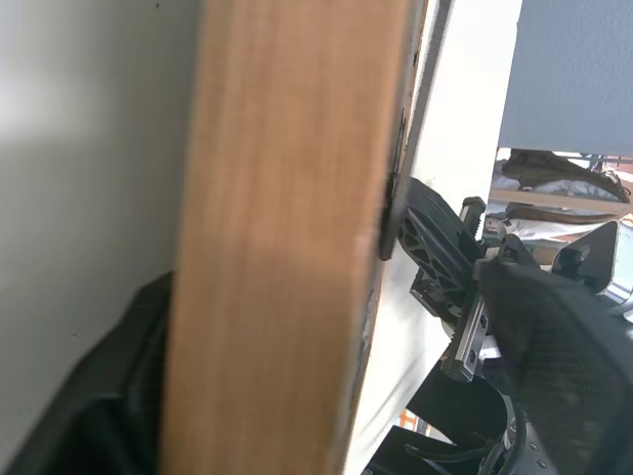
front-most of the point at <271, 253>, the point at <565, 119>: The point at <271, 253>.
camera depth of the point at <235, 327>: 5.8 cm.
Distance (the point at <252, 444>, the point at <76, 206>): 5.9 cm.
the point at <235, 327> to the point at <271, 253> dist: 1.2 cm.
the point at <539, 427> depth: 7.1 cm.
distance to the point at <76, 206> minus distance to the point at <252, 444>: 2.2 cm.
viewer distance to the point at <114, 227>: 9.0 cm.
